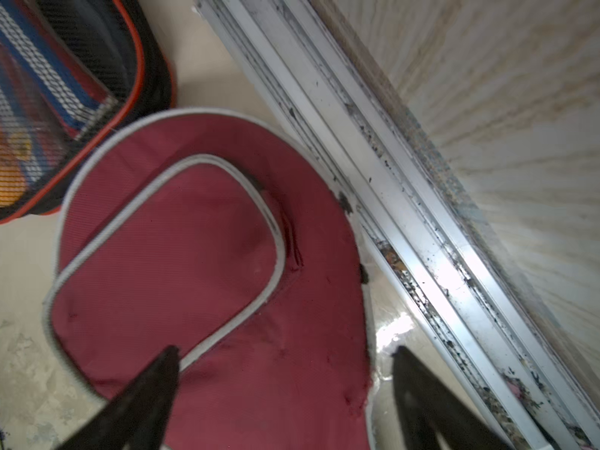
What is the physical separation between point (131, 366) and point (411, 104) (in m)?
0.214

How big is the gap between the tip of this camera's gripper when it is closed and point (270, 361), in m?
0.058

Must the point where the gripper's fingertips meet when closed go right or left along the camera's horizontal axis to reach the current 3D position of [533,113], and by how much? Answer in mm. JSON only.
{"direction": "right", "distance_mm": 77}

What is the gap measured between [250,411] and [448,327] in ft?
0.445

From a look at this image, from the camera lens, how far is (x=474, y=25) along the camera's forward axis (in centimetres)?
8.0

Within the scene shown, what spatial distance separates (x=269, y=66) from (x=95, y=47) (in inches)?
4.20

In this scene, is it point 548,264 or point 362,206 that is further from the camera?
point 362,206

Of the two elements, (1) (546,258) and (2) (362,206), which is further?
(2) (362,206)

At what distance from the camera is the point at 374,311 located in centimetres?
16.6

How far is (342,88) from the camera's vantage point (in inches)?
7.09

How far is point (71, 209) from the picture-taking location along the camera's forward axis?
5.86 inches

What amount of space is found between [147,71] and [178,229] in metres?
0.088

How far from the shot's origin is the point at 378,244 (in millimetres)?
173

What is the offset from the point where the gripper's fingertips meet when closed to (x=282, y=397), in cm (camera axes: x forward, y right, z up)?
(5.4, -0.6, -4.5)

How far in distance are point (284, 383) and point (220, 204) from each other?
0.338 feet

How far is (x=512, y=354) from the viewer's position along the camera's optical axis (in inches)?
7.20

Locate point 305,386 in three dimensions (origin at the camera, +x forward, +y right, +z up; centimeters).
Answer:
(14.7, 0.3, -8.6)

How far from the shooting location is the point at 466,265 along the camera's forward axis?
0.182 m

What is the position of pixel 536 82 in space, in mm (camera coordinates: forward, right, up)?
(75, 67, 38)

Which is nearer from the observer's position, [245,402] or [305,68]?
[245,402]

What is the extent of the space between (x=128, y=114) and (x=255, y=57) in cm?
8.8

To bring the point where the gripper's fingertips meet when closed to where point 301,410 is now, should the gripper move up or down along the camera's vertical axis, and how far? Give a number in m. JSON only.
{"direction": "down", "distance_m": 0.052}

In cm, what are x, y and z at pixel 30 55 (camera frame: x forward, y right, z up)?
(13.5, -15.5, 9.1)

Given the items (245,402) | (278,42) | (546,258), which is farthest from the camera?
(278,42)

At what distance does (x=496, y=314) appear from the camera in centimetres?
18.2

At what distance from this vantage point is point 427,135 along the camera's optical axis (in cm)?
15.2

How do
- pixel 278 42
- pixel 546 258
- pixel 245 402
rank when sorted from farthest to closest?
pixel 278 42 → pixel 245 402 → pixel 546 258
